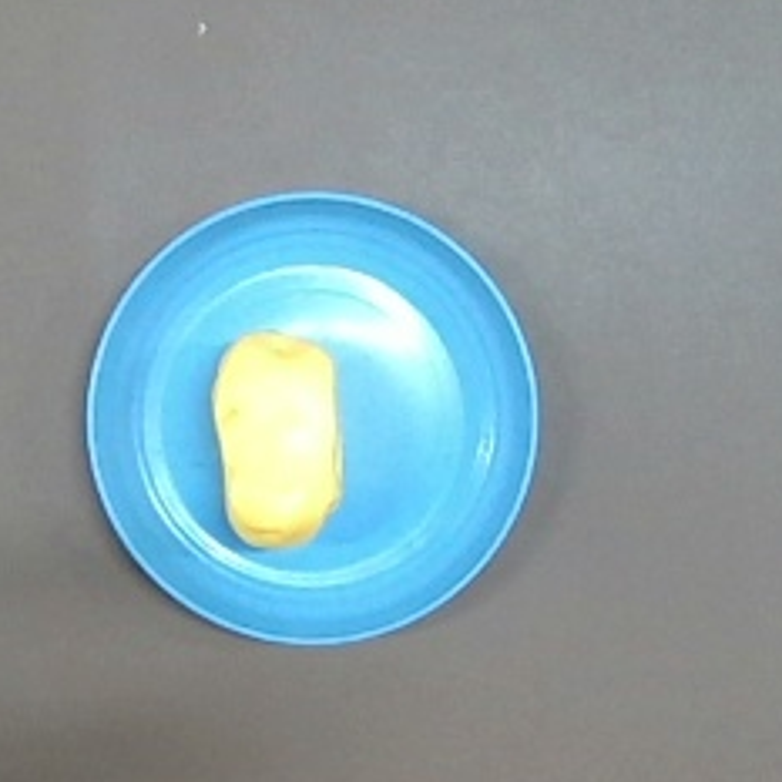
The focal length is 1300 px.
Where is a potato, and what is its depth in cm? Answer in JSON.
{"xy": [276, 441], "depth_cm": 54.1}
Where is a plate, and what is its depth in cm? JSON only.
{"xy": [441, 464], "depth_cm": 58.7}
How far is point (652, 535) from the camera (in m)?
0.60
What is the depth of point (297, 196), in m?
0.56
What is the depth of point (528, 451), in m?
0.57
